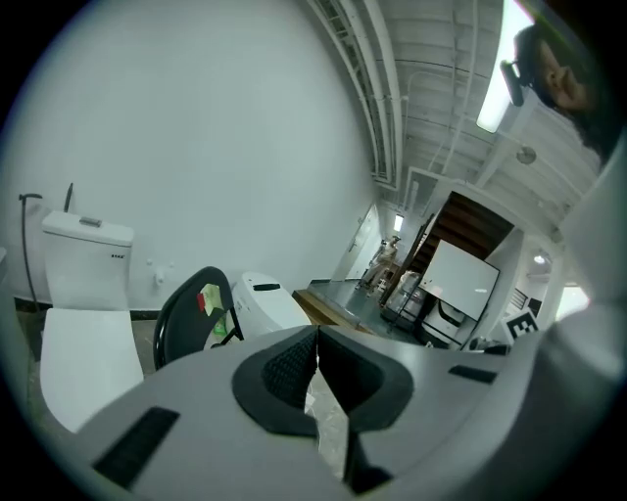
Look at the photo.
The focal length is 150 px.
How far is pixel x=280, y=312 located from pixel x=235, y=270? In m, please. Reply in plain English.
About 0.6 metres, straight-line.
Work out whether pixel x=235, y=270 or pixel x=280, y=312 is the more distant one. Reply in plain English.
Pixel x=235, y=270 is the more distant one.
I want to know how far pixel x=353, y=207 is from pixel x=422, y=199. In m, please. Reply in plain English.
Estimated: 1.7 metres.
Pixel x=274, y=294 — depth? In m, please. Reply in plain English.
I'd estimate 1.1 metres.
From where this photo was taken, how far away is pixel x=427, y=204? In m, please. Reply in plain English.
Roughly 2.5 metres from the viewpoint.
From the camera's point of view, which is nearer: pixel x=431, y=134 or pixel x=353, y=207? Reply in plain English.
Pixel x=431, y=134 is nearer.
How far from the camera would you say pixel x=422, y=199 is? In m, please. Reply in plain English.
Roughly 2.7 metres from the viewpoint.
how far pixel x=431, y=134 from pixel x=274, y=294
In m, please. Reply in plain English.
They're about 2.6 metres apart.
